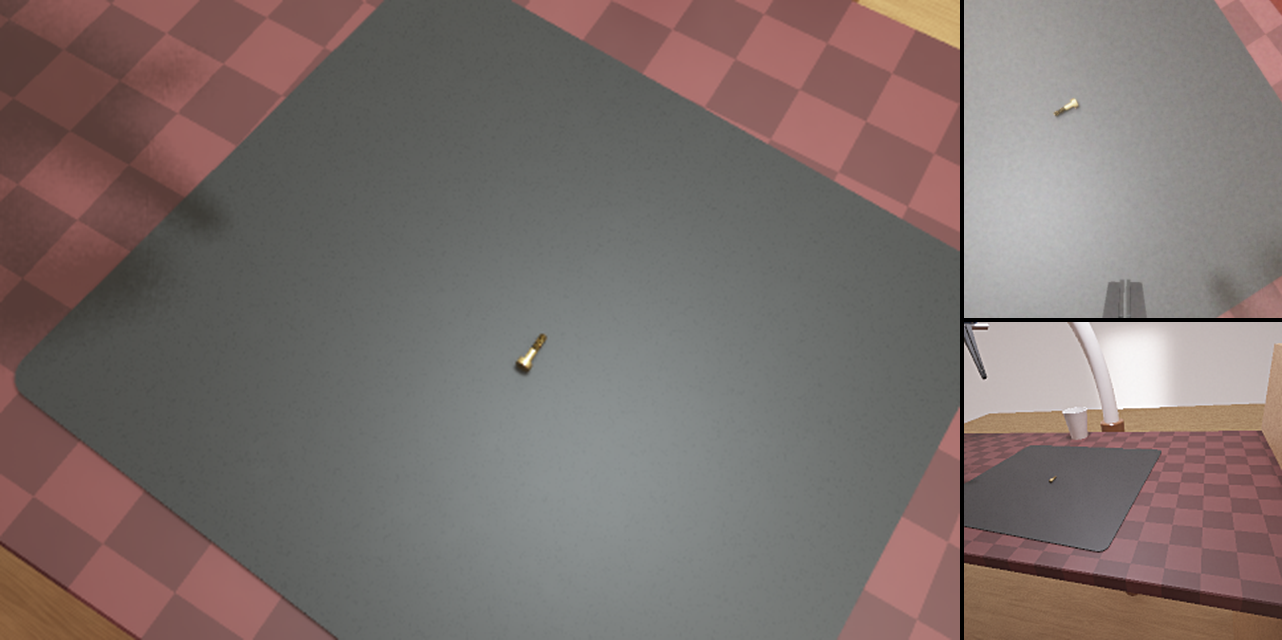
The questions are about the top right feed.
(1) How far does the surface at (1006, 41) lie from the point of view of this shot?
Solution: 38.3 cm.
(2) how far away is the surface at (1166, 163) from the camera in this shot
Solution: 36.8 cm.
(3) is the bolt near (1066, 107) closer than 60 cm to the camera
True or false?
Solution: True.
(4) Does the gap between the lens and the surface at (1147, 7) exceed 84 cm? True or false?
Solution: False.
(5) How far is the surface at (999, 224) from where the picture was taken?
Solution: 34.9 cm.
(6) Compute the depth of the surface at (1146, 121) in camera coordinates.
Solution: 37.5 cm.
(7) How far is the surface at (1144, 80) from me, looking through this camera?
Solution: 38.3 cm.
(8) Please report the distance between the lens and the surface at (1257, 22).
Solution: 40.4 cm.
